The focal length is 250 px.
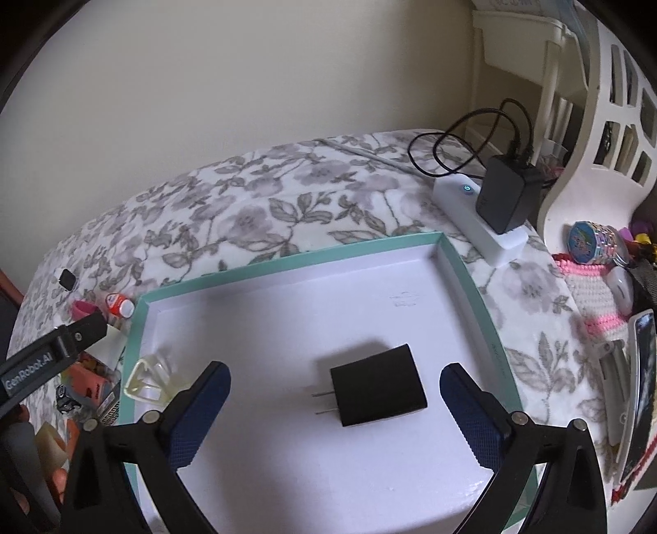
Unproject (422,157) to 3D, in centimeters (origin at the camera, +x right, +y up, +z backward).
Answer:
(13.4, 19.9, -32.6)

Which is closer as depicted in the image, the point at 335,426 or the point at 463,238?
the point at 335,426

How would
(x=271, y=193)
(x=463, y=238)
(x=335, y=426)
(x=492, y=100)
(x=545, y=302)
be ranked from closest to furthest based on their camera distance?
(x=335, y=426)
(x=545, y=302)
(x=463, y=238)
(x=271, y=193)
(x=492, y=100)

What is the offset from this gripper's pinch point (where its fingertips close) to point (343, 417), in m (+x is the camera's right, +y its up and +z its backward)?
(0.005, -0.037, -0.002)

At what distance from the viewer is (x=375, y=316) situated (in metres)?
0.194

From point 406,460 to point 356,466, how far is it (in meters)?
0.033

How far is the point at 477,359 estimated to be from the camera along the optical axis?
16.1 centimetres

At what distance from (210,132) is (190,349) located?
1.307ft

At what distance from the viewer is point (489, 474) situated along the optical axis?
0.115 meters

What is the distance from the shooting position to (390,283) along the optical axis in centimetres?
20.8

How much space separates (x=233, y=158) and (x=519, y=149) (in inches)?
17.08

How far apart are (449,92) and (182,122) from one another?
517 mm

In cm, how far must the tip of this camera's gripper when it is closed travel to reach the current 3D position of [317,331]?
6.4

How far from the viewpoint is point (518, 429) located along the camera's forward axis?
56 millimetres

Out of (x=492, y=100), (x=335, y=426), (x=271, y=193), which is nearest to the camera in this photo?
(x=335, y=426)

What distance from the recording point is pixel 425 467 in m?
0.128

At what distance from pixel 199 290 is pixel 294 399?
12.7 centimetres

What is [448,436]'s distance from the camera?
138mm

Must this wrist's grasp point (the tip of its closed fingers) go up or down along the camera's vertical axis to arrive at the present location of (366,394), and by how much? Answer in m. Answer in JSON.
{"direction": "down", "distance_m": 0.024}

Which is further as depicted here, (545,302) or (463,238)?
(463,238)

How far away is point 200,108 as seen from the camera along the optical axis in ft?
1.070

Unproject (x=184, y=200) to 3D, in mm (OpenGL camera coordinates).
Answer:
(-237, 142, -336)

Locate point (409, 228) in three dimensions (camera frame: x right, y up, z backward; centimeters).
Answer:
(7.8, 6.3, -24.5)

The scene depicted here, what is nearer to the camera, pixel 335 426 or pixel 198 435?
pixel 198 435

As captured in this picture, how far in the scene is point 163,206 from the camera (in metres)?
0.343

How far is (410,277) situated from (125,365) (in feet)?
0.877

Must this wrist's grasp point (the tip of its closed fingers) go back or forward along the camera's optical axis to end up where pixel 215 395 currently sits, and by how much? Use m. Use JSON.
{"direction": "back", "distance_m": 0.040}
